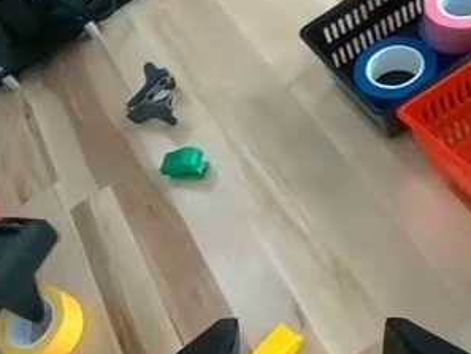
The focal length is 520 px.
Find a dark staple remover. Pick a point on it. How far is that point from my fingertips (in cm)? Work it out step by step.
Where the fingertips would meet: pixel (320, 337), depth ≈ 10.9 cm
Dark staple remover: pixel (151, 94), depth ≈ 47.5 cm
Forward = object depth − fingertip depth = 47.5 − 10.9 = 36.6 cm
Right of the fingertips ≈ -12.0 cm
Down from the fingertips ≈ -16.2 cm
Distance = √(forward² + right² + down²) = √(36.6² + (-12.0)² + (-16.2)²) = 41.8 cm
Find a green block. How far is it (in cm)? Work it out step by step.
Location: (181, 164)
Edges: (162, 161), (208, 161)
Apparent size = 208 − 162 = 46 px
Actual size ≈ 4.1 cm
Distance = focal length × actual size ÷ apparent size = 520 × 4.1 ÷ 46 = 46.3 cm
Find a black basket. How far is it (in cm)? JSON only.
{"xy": [348, 27], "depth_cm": 41.4}
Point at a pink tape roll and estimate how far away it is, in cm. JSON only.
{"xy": [468, 2], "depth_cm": 38.5}
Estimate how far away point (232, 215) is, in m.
0.41
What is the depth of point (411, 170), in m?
0.38
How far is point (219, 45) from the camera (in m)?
0.50
